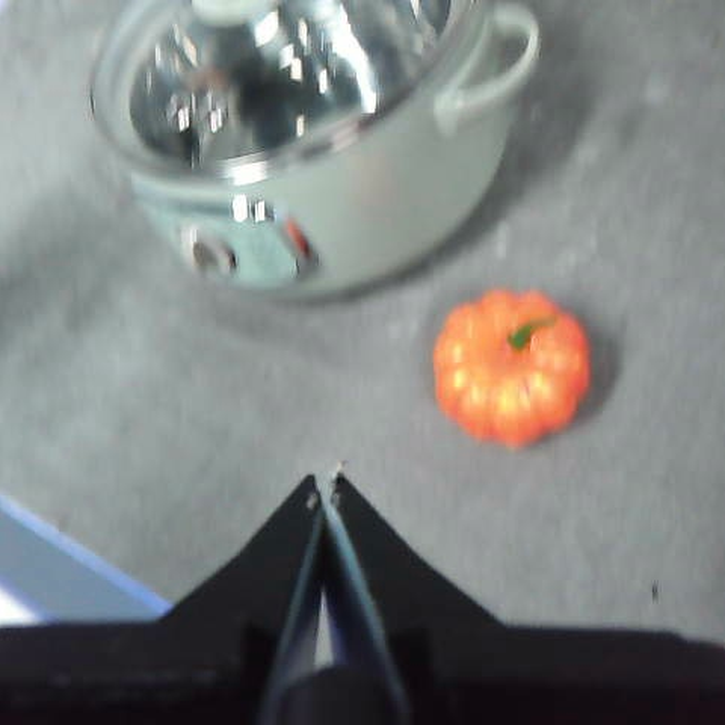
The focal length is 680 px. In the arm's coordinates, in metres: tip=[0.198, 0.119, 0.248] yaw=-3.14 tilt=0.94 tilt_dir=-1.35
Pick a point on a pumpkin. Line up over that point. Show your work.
Pumpkin: pixel (512, 369)
Spot straight below the gripper: (462, 660)
Error right in the picture ≈ 0.043 m
Error up in the picture ≈ 0.126 m
Picture right, in the arm's axes = (cos(yaw), sin(yaw)) = (cos(-3.14), sin(-3.14)) = (-1.000, -0.002)
Picture up, in the arm's axes = (-sin(yaw), cos(yaw)) = (0.002, -1.000)
Move = error right × picture right + error up × picture up = 0.043 × (-1.000, -0.002) + 0.126 × (0.002, -1.000) = (-0.043, -0.126) m
Target = tip + move = (0.198, 0.119) + (-0.043, -0.126) = (0.155, -0.007) m
Distance to move = √((-0.043)² + (-0.126)²) = 0.133 m
Lined up before moving (within 0.02 m)? 0.133 ≥ 0.02, so no
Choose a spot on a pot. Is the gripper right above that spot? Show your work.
Pot: pixel (304, 144)
Spot straight below the gripper: (462, 660)
Error right in the picture ≈ -0.042 m
Error up in the picture ≈ 0.220 m
Picture right, in the arm's axes = (cos(yaw), sin(yaw)) = (cos(-3.14), sin(-3.14)) = (-1.000, -0.002)
Picture up, in the arm's axes = (-sin(yaw), cos(yaw)) = (0.002, -1.000)
Move = error right × picture right + error up × picture up = -0.042 × (-1.000, -0.002) + 0.220 × (0.002, -1.000) = (0.042, -0.220) m
Target = tip + move = (0.198, 0.119) + (0.042, -0.220) = (0.240, -0.101) m
Distance to move = √(0.042² + (-0.220)²) = 0.224 m
Lined up (within 0.02 m)? 0.224 ≥ 0.02, so no
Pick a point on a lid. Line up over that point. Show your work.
Lid: pixel (210, 86)
Spot straight below the gripper: (462, 660)
Error right in the picture ≈ -0.136 m
Error up in the picture ≈ 0.376 m
Picture right, in the arm's axes = (cos(yaw), sin(yaw)) = (cos(-3.14), sin(-3.14)) = (-1.000, -0.002)
Picture up, in the arm's axes = (-sin(yaw), cos(yaw)) = (0.002, -1.000)
Move = error right × picture right + error up × picture up = -0.136 × (-1.000, -0.002) + 0.376 × (0.002, -1.000) = (0.137, -0.376) m
Target = tip + move = (0.198, 0.119) + (0.137, -0.376) = (0.335, -0.257) m
Distance to move = √(0.137² + (-0.376)²) = 0.400 m
Lined up before moving (within 0.02 m)? 0.400 ≥ 0.02, so no
